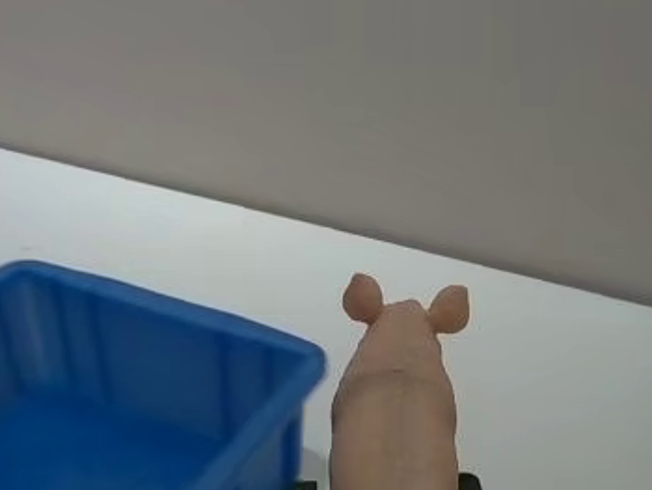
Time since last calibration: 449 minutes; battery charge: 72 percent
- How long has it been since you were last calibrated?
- It has been 449 minutes since my last calibration.
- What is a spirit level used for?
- A spirit level is used to check whether a surface is perfectly horizontal or vertical.
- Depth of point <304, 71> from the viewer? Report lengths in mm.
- approx. 551 millimeters
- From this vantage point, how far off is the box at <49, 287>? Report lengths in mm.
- approx. 370 millimeters
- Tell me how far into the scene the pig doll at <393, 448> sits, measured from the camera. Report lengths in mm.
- approx. 152 millimeters
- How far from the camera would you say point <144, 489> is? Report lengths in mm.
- approx. 339 millimeters
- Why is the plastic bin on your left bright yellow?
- The bin on the left is actually blue, not yellow.
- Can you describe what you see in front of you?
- A pinkish toy pig seen from above is next to a blue plastic bin on a white surface, with a plain grey area behind them.
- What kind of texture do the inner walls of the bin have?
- Smooth with vertical ridges
